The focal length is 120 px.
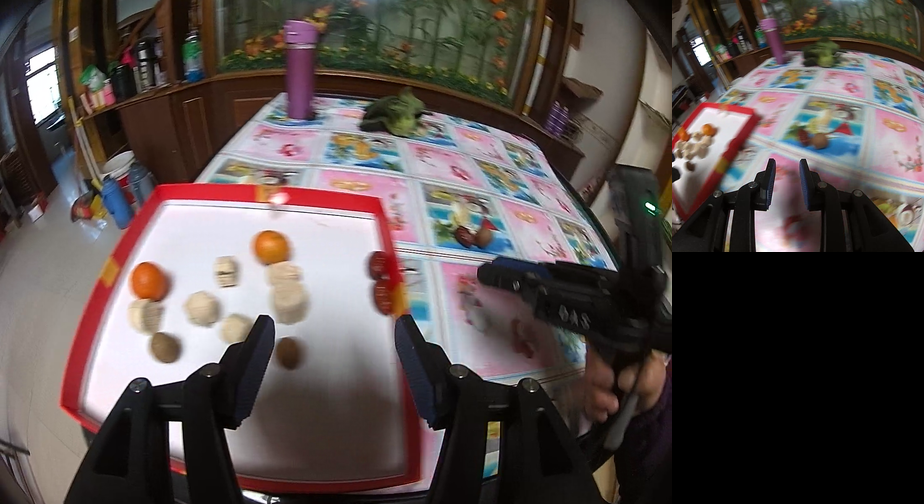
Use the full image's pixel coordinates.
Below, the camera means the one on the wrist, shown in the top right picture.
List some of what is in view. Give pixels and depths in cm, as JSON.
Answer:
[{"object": "loose brown round fruit", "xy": [819, 141], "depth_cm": 15.6}, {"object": "dark red fruit", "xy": [802, 136], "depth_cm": 17.3}]

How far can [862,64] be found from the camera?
0.335m

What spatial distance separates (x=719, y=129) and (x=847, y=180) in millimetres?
268

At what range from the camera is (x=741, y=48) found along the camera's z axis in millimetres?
1313

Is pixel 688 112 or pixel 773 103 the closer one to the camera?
pixel 773 103

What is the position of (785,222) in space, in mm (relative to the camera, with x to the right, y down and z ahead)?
(-12, 112, 104)

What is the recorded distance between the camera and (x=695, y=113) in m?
0.278

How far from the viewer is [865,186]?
11.7 cm

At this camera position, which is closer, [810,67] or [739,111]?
[739,111]

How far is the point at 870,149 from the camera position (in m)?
0.148

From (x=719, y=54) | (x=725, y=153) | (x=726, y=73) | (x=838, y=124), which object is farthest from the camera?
(x=726, y=73)

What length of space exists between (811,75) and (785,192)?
0.999ft

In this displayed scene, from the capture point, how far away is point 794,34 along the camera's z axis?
1.019 meters

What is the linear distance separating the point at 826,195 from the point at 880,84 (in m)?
0.309

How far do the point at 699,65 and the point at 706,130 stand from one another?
12.052 feet

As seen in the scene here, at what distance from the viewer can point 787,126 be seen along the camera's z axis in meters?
0.207

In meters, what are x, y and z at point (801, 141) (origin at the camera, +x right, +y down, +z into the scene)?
(0.006, 0.022, 0.169)

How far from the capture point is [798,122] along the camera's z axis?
21.0 centimetres
